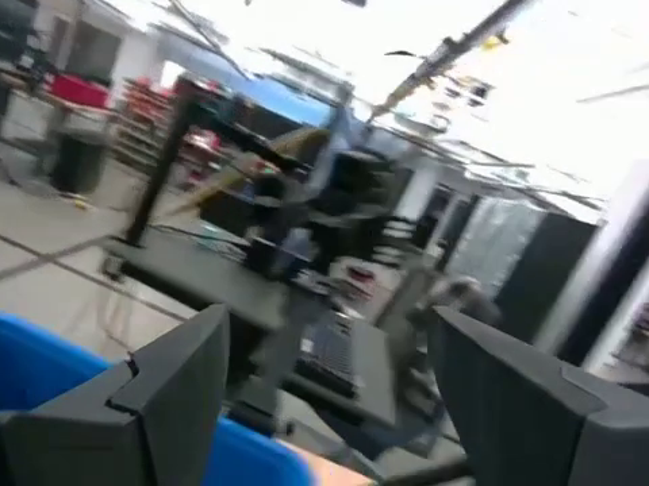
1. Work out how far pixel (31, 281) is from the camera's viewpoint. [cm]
224 cm
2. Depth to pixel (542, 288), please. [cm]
326 cm
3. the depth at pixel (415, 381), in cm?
179 cm
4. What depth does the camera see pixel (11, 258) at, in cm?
235 cm
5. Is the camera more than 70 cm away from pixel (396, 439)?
Yes
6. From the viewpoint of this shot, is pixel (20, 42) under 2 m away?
No
